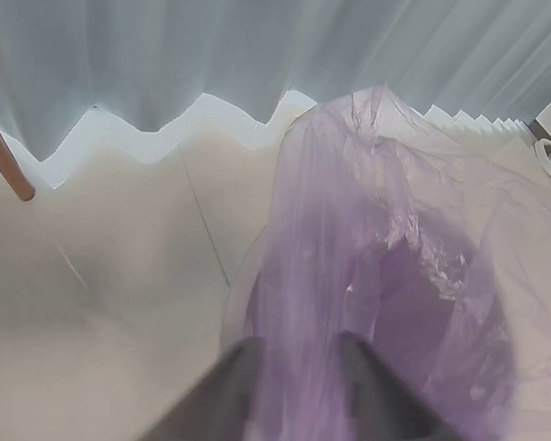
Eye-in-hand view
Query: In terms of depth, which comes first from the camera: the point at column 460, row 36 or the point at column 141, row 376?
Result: the point at column 141, row 376
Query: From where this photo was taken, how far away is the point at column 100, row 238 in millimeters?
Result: roughly 351 millimeters
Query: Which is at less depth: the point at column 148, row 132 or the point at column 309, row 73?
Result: the point at column 148, row 132
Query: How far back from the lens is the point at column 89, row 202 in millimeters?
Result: roughly 369 millimeters
